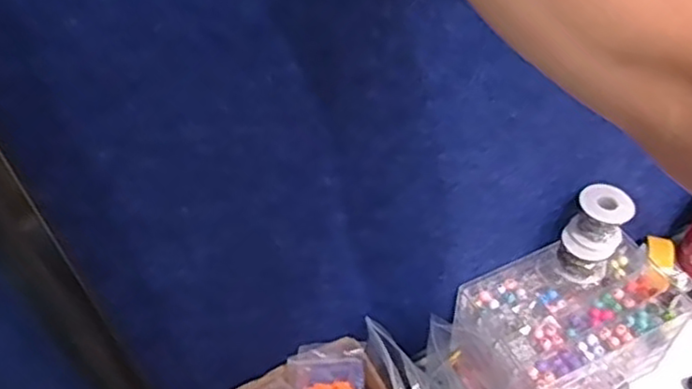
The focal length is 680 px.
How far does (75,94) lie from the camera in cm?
38.7

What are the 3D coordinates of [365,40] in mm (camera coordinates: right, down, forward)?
(13, -103, 457)

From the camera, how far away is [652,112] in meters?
0.331

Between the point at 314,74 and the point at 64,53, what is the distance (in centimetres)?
15.8

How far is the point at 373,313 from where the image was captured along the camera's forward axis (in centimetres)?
70.2

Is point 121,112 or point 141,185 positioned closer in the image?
point 121,112

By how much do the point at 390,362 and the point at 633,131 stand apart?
1.295 feet

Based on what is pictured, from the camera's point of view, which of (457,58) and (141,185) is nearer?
(141,185)

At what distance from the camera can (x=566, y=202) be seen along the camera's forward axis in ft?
2.430

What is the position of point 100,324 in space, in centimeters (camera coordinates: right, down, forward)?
(-16.5, 8.7, 45.6)

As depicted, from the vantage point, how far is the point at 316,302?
0.643 m

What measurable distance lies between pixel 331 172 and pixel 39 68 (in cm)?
22.8

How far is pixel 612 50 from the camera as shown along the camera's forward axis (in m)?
0.324

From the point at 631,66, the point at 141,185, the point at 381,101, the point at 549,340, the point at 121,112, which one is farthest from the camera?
the point at 549,340

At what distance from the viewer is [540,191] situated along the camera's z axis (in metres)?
0.694

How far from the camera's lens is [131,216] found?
467 millimetres

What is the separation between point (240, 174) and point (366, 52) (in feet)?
0.414

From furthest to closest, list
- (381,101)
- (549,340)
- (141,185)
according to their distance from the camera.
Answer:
(549,340)
(381,101)
(141,185)

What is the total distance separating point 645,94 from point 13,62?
1.053 feet

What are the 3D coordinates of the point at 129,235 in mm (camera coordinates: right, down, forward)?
(-151, 29, 475)

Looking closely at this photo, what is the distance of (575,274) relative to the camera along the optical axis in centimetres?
73.2

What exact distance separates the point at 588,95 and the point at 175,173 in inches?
10.64

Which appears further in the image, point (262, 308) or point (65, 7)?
point (262, 308)
